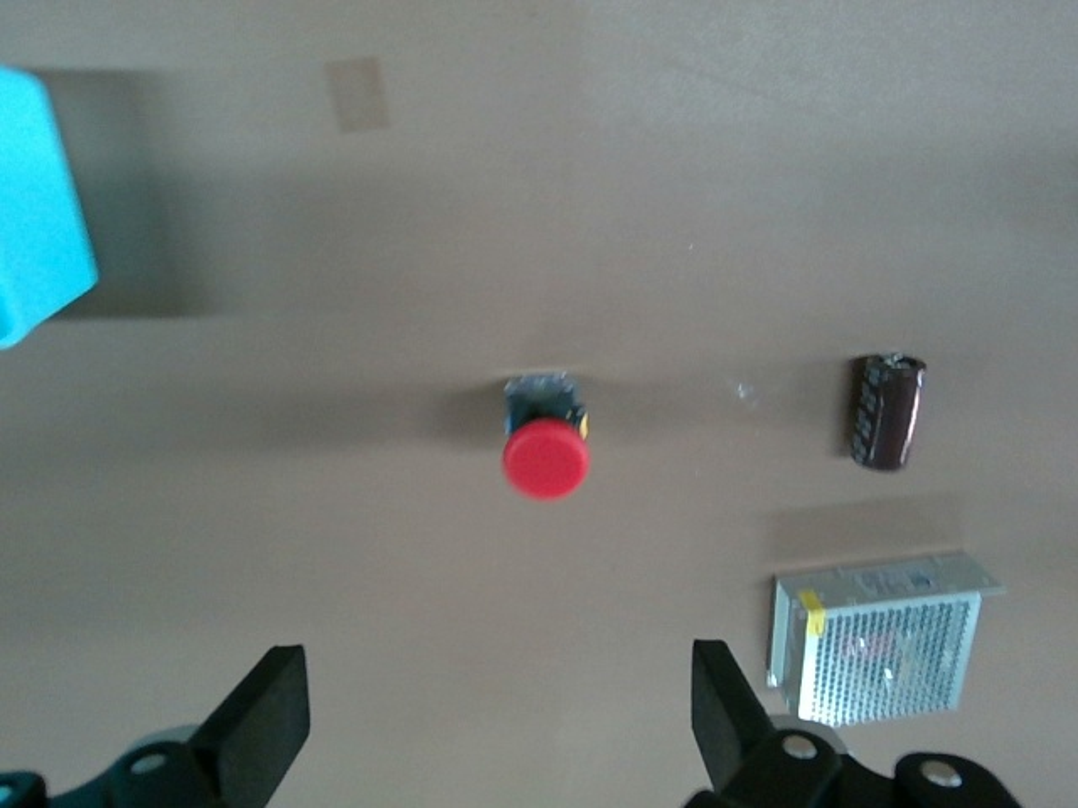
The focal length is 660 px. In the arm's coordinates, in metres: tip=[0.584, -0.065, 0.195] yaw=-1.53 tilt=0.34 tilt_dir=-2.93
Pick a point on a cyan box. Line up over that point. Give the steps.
Cyan box: pixel (34, 202)
Spot straight below the gripper: (500, 372)
Gap right in the picture: about -0.190 m
Gap up in the picture: about 0.097 m
Picture right, in the arm's axes = (cos(yaw), sin(yaw)) = (cos(-1.53), sin(-1.53)) = (0.041, -0.999)
Picture up, in the arm's axes = (-sin(yaw), cos(yaw)) = (0.999, 0.041)
Move = gap right * picture right + gap up * picture up = -0.190 * (0.041, -0.999) + 0.097 * (0.999, 0.041) = (0.089, 0.194) m
New position = tip + move = (0.584, -0.065) + (0.089, 0.194) = (0.673, 0.129) m
Length of the move = sqrt(0.089^2 + 0.194^2) = 0.213 m
Lined up before moving (within 0.02 m)? 0.213 >= 0.02, so no
